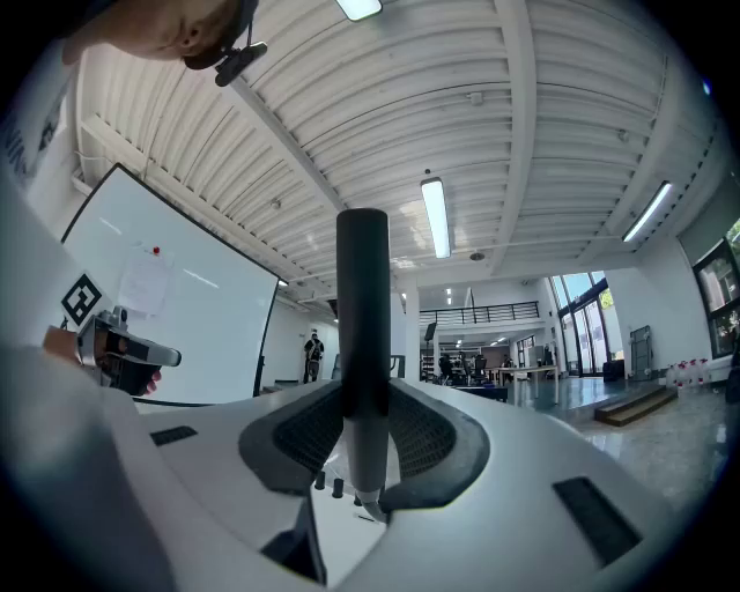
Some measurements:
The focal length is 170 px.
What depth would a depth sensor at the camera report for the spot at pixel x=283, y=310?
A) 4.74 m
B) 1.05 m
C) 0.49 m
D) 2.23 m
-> A
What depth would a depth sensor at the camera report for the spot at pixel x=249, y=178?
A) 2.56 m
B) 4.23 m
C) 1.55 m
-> C
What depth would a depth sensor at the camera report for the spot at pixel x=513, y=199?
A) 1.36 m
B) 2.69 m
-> A
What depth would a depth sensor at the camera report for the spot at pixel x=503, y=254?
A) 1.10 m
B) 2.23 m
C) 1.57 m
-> B
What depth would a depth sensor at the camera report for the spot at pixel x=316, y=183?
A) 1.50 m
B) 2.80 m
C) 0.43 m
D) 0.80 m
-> A
